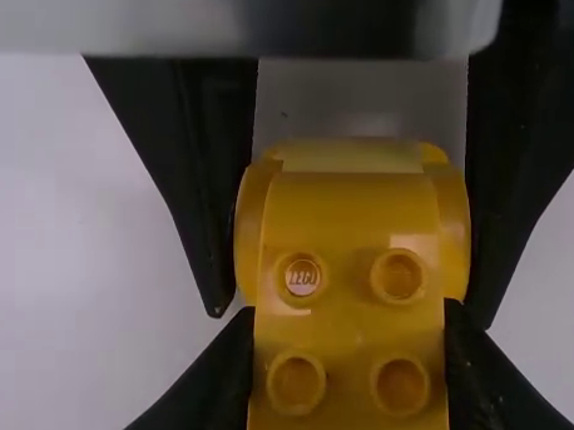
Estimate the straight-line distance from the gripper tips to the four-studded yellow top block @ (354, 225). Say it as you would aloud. two centimetres
